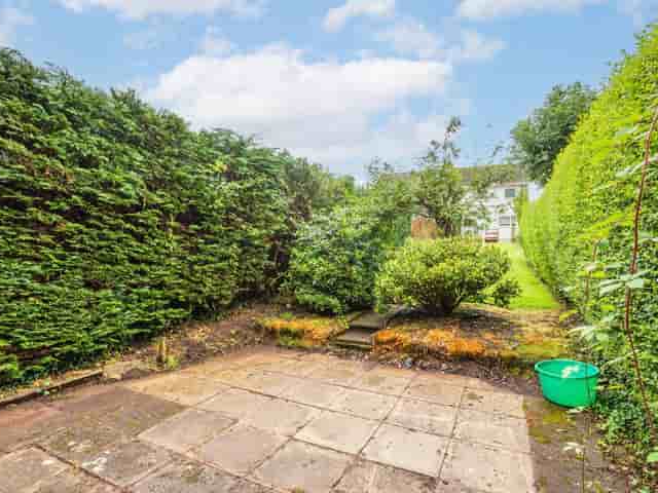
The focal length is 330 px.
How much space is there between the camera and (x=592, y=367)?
269 cm

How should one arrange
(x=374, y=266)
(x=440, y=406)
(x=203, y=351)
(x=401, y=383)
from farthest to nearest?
(x=374, y=266)
(x=203, y=351)
(x=401, y=383)
(x=440, y=406)

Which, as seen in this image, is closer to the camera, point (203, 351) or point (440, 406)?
point (440, 406)

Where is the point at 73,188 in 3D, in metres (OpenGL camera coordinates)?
(-2.77, 0.63, -3.63)

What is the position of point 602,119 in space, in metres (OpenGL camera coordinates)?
(2.78, 1.29, -3.26)

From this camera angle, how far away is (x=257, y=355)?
4586mm

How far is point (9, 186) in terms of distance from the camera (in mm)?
3276

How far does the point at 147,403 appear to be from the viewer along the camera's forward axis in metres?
3.13

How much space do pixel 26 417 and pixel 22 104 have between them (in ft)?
9.52

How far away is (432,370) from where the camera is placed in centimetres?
388

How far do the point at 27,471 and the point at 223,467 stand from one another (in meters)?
1.24

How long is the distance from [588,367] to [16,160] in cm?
556

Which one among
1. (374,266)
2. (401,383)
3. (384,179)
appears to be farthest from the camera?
(384,179)

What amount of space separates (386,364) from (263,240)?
3199 millimetres

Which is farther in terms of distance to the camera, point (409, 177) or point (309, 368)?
point (409, 177)

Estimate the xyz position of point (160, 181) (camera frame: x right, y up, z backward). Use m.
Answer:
(-2.33, 0.91, -4.61)

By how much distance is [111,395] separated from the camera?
3286mm

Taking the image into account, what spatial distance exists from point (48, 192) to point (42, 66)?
1.30 m

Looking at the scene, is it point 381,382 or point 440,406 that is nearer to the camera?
point 440,406

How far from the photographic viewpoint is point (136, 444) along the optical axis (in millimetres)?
2468

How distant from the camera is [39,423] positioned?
109 inches

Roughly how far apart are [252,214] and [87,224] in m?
2.53

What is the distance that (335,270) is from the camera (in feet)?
17.6
